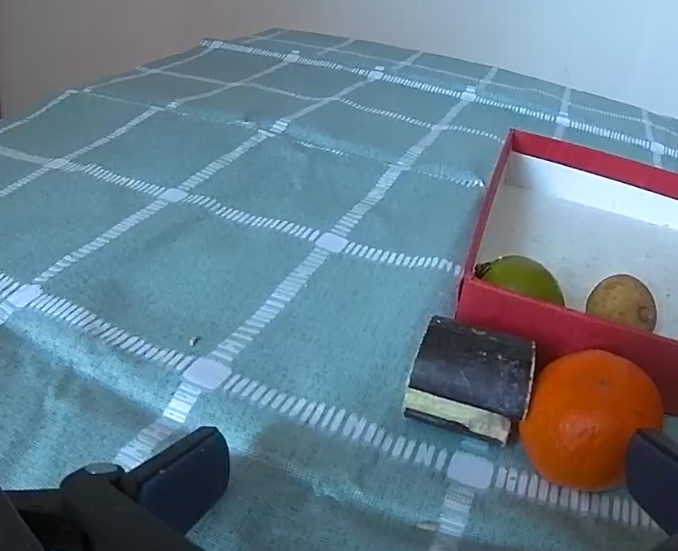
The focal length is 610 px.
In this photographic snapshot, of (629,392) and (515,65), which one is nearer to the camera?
(629,392)

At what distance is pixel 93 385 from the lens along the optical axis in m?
0.182

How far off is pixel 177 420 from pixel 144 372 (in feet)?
0.075

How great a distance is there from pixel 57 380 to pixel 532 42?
2.711 ft

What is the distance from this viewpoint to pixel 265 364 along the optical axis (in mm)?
199

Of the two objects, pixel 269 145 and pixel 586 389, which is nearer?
pixel 586 389

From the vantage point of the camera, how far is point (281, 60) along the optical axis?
0.555 m

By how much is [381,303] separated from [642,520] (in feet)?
0.416

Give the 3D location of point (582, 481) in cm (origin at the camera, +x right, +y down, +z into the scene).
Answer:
(6.7, 5.8, 15.3)

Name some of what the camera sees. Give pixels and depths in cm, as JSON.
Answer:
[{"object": "checked teal cloth", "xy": [121, 227], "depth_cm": 26.5}, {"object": "large orange", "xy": [591, 430], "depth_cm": 14.8}]

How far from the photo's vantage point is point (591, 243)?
0.292 metres

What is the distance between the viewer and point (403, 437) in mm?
176

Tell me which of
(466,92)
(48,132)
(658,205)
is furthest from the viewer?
(466,92)

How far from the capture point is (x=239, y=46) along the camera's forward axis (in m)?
0.588

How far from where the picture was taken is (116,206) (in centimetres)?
28.1

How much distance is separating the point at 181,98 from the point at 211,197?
16.6 cm

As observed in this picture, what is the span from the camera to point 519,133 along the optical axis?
0.334 m

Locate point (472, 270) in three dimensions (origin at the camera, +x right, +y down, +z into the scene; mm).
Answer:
(44, -2, 197)
